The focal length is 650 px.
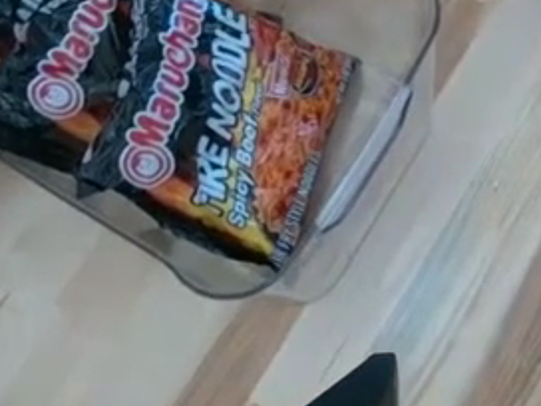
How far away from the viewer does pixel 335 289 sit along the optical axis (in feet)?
1.183

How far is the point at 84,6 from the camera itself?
0.349 metres

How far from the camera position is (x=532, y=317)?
323 millimetres

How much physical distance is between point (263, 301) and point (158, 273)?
65mm

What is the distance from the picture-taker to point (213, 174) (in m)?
0.328

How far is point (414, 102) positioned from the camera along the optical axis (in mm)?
379

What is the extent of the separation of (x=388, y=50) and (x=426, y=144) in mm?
65

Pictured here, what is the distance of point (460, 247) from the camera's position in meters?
0.346

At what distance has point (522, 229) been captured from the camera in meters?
0.339

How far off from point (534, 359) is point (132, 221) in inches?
9.57

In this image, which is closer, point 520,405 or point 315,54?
point 520,405

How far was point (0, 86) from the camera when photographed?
34.5cm

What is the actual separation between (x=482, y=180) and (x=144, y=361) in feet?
0.711

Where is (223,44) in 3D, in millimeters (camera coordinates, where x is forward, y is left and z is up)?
(333, 20, 75)

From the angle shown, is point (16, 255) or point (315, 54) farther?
point (16, 255)

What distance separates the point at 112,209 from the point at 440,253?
0.623ft

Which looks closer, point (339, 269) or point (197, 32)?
point (197, 32)

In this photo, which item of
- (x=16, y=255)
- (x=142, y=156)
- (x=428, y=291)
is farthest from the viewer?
(x=16, y=255)

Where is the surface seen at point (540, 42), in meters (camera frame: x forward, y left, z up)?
(0.367, -0.158, 0.096)

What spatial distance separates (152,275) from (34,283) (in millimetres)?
72

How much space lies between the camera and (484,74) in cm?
37.1

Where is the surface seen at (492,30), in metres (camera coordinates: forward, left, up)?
(0.378, -0.132, 0.104)

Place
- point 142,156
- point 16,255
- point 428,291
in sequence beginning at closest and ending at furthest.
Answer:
point 142,156 → point 428,291 → point 16,255
